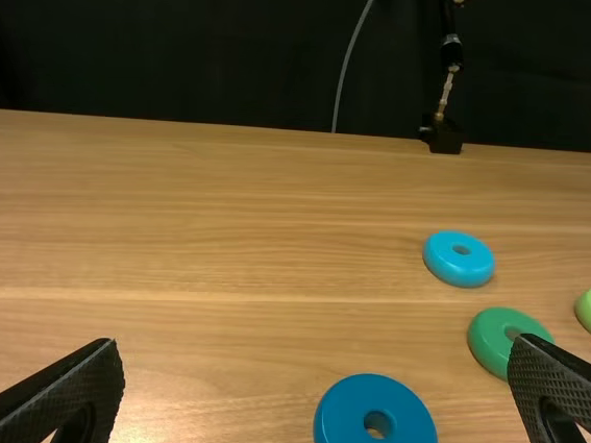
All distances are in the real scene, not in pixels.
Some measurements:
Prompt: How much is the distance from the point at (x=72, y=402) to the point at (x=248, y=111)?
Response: Straight line: 655 mm.

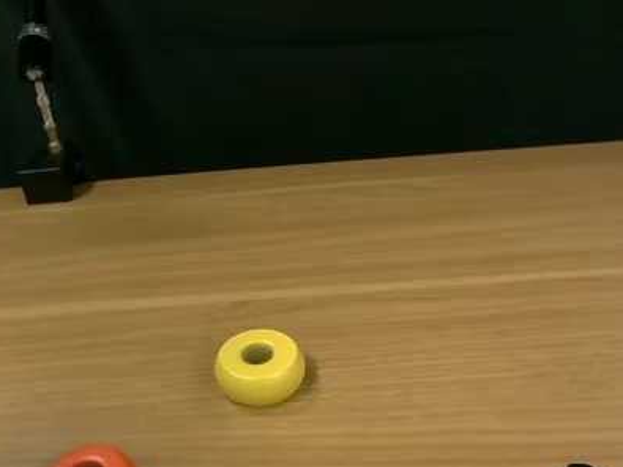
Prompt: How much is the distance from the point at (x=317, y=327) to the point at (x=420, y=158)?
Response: Straight line: 285 mm.

